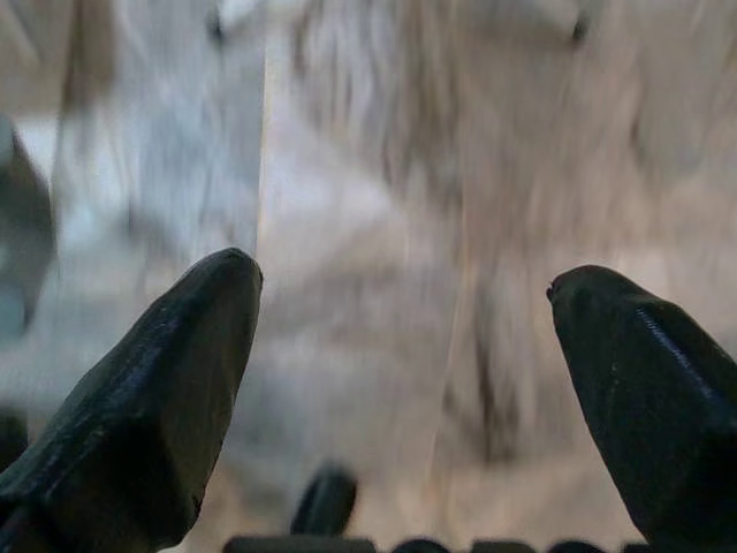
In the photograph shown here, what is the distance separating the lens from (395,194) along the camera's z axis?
72.3 centimetres

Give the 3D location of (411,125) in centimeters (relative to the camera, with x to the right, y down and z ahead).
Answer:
(7.0, -23.6, 75.3)

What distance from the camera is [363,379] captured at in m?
0.68

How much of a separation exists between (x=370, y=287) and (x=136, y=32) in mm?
564

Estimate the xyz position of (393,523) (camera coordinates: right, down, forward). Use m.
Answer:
(0.034, 0.347, 0.644)

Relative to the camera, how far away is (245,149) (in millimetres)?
722

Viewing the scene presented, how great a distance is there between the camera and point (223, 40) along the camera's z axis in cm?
75.1

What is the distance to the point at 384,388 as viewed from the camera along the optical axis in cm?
67.4

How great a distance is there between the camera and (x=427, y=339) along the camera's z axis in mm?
690

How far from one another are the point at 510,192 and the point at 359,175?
243mm

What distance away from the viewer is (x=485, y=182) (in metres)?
0.75

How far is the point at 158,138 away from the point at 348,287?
374 millimetres

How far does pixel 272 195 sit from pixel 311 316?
0.19 m

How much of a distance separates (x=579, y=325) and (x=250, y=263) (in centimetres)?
6.9

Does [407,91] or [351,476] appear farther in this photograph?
[407,91]

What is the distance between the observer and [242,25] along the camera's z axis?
0.75 meters

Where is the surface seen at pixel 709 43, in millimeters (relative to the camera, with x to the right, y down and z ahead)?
(596, -399, 817)

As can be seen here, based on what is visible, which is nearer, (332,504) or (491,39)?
(332,504)

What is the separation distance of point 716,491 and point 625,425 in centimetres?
1.4

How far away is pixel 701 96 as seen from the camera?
0.80 m

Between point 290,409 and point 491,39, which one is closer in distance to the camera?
point 290,409
